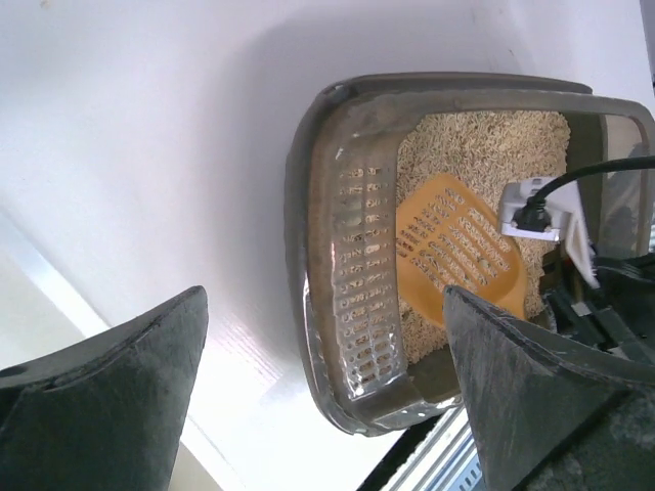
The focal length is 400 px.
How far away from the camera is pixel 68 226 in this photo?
23.1 centimetres

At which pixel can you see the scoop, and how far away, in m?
(455,246), 0.297 m

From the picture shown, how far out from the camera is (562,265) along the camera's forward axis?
0.840ft

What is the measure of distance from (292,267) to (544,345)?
0.177 metres

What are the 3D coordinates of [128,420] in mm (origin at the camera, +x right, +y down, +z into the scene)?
(-47, 40, 91)

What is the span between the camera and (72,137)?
226 millimetres

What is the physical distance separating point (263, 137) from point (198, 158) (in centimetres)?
4.9

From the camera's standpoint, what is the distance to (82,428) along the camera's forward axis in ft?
0.244

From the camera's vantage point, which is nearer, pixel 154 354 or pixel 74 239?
pixel 154 354

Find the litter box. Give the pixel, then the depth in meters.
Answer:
[353,235], 0.250 meters

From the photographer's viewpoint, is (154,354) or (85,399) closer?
(85,399)

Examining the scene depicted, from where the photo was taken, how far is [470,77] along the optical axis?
276 millimetres

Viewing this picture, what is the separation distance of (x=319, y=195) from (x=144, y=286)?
0.131 metres

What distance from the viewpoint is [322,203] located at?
0.236m

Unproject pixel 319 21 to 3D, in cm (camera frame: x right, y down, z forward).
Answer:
(-0.8, -16.5, 29.1)

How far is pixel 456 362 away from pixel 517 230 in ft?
0.473

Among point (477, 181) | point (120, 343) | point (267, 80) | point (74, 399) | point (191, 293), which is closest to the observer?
point (74, 399)

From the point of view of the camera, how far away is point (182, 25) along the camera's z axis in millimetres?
246

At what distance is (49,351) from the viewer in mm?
236
